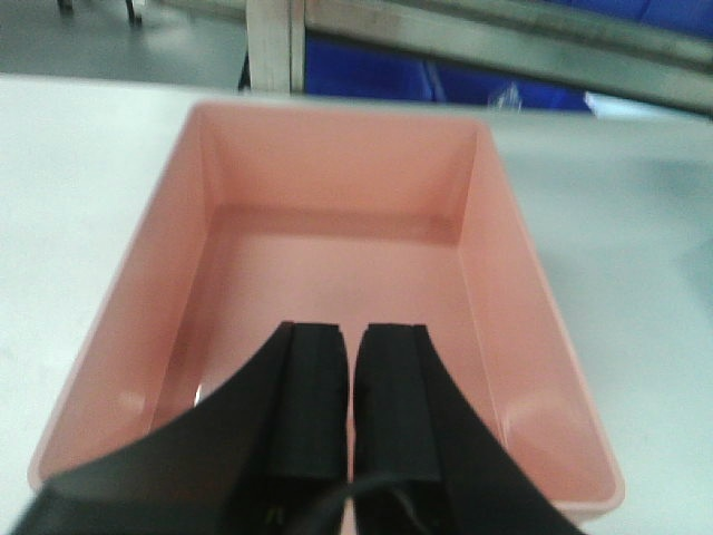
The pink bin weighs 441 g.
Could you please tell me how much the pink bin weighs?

441 g

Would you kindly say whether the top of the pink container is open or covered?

Open at the top

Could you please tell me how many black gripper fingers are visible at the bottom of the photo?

There are two black gripper fingers.

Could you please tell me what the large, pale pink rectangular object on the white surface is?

A plastic bin

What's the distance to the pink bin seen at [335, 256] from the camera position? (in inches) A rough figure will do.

18 inches

